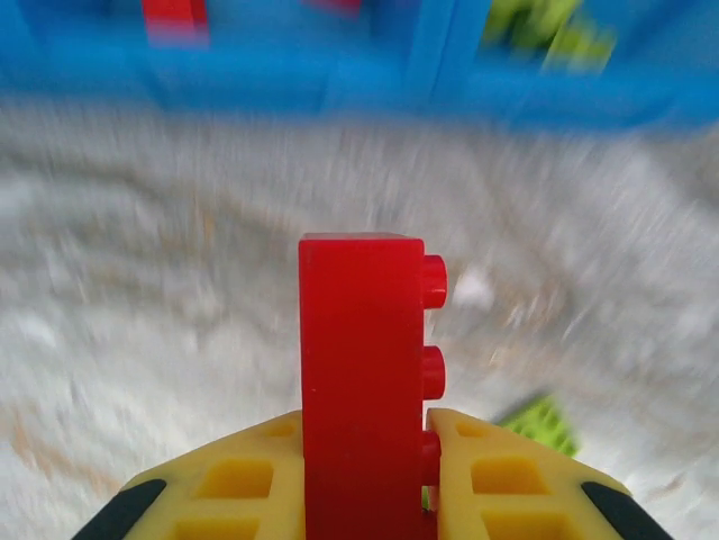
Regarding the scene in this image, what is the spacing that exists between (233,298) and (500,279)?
0.439 feet

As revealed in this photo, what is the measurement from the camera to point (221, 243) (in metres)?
0.21

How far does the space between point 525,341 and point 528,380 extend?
0.066ft

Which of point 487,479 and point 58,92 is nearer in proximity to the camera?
point 487,479

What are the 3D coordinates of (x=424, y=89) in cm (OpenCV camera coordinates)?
(2.4, -7.3, 17.6)

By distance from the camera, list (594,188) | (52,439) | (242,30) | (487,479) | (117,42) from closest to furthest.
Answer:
(487,479), (117,42), (52,439), (242,30), (594,188)

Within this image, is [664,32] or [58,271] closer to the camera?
[58,271]

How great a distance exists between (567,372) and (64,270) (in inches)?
9.76

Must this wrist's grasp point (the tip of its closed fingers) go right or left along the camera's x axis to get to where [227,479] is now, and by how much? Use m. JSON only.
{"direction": "left", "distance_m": 0.024}

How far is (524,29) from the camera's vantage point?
0.740 ft

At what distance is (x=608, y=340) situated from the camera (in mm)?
235

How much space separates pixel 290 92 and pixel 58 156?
113 millimetres

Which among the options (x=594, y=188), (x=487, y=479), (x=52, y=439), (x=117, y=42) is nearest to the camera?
(x=487, y=479)

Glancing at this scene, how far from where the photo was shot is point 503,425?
218mm

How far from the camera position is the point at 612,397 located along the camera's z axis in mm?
232

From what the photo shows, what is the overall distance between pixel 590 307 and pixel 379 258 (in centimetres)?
20.3

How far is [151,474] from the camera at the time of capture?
6.5 cm

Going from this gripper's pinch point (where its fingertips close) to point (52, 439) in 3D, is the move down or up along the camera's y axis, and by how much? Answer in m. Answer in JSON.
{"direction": "down", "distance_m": 0.037}

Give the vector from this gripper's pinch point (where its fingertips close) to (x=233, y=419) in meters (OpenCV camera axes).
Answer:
(-0.061, 0.032, 0.106)

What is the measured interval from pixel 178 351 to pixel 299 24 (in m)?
0.17

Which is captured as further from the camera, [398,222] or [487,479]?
[398,222]

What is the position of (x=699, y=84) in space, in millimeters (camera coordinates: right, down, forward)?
(149, -83, 194)

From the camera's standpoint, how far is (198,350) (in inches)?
7.86

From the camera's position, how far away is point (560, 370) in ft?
0.75

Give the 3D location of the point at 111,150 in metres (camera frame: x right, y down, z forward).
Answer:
(-0.118, -0.056, 0.203)

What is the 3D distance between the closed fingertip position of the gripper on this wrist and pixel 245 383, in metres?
0.12

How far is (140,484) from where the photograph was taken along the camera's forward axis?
2.44 inches
